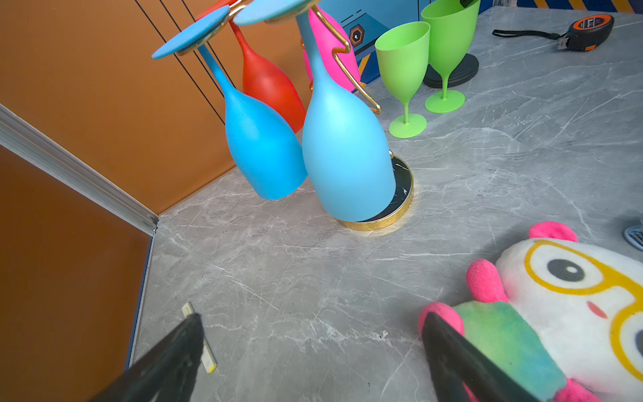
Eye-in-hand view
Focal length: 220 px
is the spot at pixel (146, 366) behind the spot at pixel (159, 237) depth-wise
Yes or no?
no
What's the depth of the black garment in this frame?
There isn't a black garment in this view.
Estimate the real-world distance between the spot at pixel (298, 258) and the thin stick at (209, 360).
188 mm
